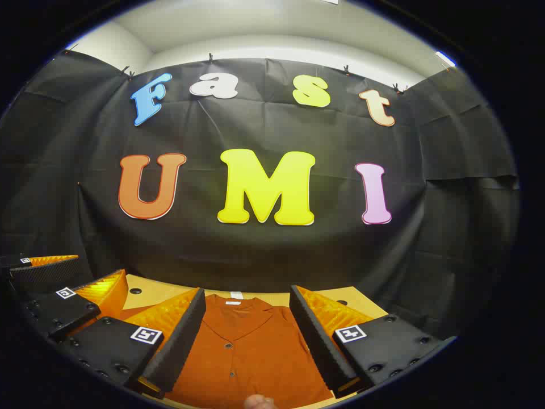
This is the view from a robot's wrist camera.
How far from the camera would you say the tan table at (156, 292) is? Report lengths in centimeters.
Around 55.2 centimeters
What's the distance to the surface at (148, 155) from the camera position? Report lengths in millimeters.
Around 586 millimeters
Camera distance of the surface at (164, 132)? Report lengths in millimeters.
Around 605 millimeters
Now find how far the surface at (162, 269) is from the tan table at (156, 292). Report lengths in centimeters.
Around 12.3 centimeters
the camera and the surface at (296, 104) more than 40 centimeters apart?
Yes
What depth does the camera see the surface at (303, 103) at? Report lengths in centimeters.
Around 76.7 centimeters
